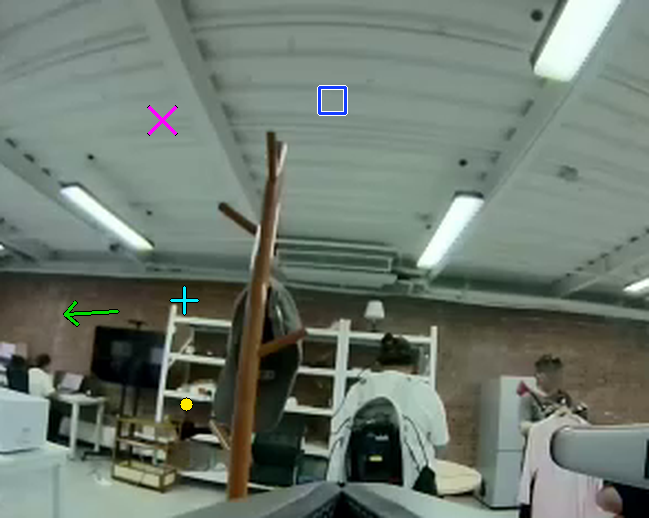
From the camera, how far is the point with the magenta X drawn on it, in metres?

2.13 m

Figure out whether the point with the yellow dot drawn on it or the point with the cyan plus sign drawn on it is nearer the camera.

The point with the yellow dot drawn on it

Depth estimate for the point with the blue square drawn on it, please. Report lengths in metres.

1.93 m

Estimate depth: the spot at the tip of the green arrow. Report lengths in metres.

4.08 m

